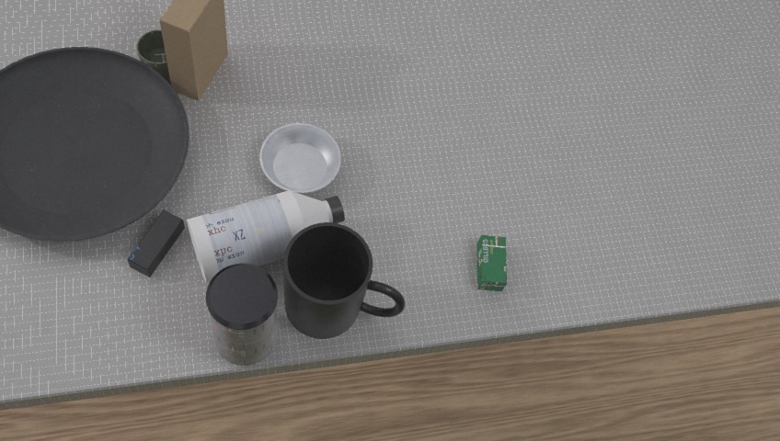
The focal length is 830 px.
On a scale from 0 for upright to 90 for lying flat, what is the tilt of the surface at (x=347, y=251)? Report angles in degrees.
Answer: 1 degree
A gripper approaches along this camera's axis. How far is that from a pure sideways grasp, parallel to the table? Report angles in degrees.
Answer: 62 degrees
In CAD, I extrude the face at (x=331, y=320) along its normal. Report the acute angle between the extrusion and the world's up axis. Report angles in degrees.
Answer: 89 degrees
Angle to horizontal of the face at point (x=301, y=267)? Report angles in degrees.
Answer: 88 degrees
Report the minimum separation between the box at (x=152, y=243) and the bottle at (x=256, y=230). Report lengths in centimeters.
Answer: 1.2cm
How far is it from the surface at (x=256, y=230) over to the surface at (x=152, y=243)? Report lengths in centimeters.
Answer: 11.9cm
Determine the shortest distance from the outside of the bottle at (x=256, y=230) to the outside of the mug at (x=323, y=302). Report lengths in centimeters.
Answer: 1.0cm
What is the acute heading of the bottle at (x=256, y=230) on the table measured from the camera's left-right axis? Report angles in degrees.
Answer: 22 degrees
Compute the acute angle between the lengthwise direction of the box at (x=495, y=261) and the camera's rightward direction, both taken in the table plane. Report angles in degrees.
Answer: 88 degrees
